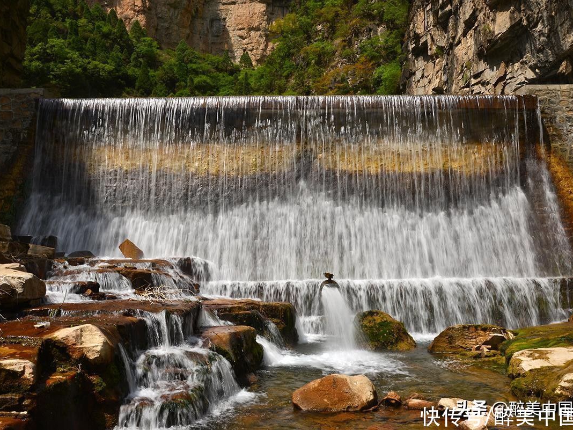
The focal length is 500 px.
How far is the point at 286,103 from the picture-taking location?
541 inches

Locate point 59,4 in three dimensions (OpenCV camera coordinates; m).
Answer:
(-18.41, -17.08, 40.37)

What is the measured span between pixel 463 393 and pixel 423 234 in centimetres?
745

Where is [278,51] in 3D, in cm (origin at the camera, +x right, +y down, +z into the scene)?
(-57, -1104, 3381)

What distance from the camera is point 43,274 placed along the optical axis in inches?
334

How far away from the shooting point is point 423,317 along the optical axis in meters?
10.2

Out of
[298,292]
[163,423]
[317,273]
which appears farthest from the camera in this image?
[317,273]

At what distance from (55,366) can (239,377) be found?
2546mm

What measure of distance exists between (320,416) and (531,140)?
1138cm

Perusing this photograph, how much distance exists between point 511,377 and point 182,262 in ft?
21.4

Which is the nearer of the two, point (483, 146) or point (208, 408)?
point (208, 408)

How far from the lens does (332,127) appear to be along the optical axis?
1392 centimetres

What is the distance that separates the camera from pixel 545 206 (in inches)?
517

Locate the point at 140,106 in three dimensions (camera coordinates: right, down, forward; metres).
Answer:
(-4.10, -3.04, 13.96)

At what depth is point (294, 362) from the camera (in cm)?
761

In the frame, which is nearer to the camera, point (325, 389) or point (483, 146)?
point (325, 389)

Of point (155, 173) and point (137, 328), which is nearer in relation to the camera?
point (137, 328)

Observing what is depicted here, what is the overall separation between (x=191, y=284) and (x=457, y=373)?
506cm

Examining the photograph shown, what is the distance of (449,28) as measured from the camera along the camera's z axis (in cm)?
2028

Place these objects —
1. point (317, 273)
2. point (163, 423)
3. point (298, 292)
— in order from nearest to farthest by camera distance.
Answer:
1. point (163, 423)
2. point (298, 292)
3. point (317, 273)

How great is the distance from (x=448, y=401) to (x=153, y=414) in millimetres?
2974

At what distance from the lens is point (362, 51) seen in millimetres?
26655

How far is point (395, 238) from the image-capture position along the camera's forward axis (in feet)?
42.6
